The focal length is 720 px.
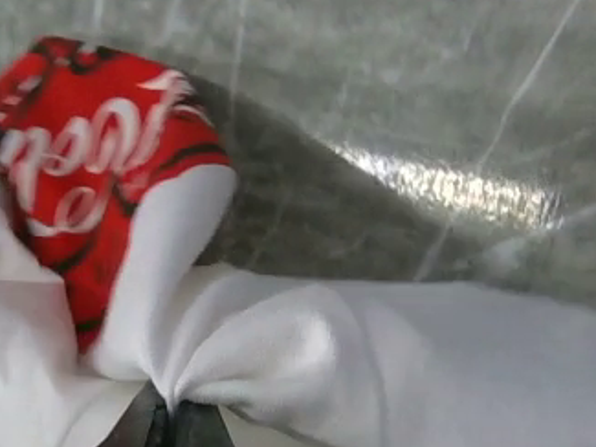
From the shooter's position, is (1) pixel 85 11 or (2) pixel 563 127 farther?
(1) pixel 85 11

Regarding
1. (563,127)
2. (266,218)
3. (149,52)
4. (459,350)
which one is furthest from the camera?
(149,52)

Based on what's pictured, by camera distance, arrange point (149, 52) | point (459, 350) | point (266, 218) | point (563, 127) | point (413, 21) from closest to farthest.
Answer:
point (459, 350), point (563, 127), point (413, 21), point (266, 218), point (149, 52)

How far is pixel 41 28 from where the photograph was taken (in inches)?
18.38

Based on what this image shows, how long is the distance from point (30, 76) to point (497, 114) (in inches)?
10.00

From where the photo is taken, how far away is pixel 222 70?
39.1cm

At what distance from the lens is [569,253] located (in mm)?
301

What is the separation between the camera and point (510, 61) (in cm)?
31.8

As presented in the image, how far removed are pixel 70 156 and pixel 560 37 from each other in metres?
0.231

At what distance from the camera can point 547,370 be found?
26.8cm

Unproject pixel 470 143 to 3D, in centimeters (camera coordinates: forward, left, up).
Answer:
(32.3, -7.2, 3.3)

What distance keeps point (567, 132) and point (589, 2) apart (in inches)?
1.96

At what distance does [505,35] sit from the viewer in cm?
32.0

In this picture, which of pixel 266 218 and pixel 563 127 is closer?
pixel 563 127

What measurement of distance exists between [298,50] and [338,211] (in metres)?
0.083

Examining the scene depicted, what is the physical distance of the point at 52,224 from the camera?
0.361 m

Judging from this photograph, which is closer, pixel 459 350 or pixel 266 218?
pixel 459 350

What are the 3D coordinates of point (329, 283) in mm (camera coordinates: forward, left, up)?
(346, -14, -29)

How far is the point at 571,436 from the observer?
26.2cm

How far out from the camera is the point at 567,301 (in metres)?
0.299

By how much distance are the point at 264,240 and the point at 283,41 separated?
3.93 inches

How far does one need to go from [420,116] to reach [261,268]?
10.6cm

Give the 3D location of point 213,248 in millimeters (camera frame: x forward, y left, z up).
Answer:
(386, 46, -14)
